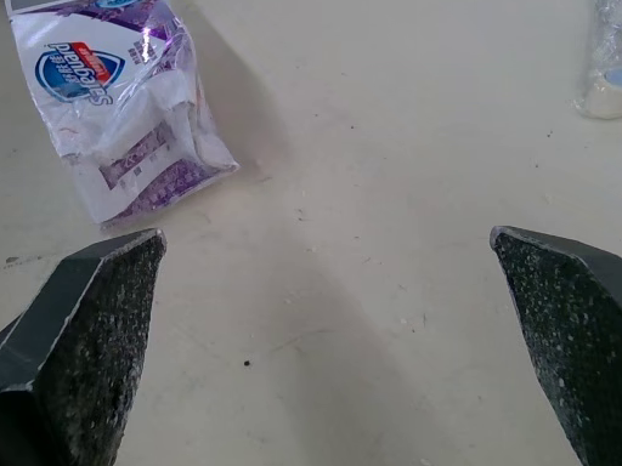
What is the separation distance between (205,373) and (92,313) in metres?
0.071

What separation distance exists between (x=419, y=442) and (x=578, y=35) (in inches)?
8.70

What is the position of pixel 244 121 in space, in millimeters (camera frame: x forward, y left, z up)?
(197, 28, 47)

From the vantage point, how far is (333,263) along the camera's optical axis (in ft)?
0.512

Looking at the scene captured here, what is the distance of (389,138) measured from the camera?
193mm

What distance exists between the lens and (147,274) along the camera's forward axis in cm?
9.1

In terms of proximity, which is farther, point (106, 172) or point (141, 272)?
point (106, 172)

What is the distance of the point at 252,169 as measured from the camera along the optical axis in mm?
181

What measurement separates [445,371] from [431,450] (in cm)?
2.2

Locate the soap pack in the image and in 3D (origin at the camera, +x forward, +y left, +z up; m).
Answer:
(114, 96), at (0.156, 0.067, 0.047)

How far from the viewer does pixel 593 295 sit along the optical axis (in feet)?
0.238

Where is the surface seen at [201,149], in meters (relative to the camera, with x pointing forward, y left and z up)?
(0.157, 0.037, 0.028)

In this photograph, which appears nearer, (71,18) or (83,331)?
(83,331)

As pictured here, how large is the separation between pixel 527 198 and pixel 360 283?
0.072 meters

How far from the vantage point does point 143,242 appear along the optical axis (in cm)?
9.1

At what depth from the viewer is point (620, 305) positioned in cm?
6.7

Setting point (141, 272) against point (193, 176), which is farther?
point (193, 176)

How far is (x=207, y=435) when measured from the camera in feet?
0.402
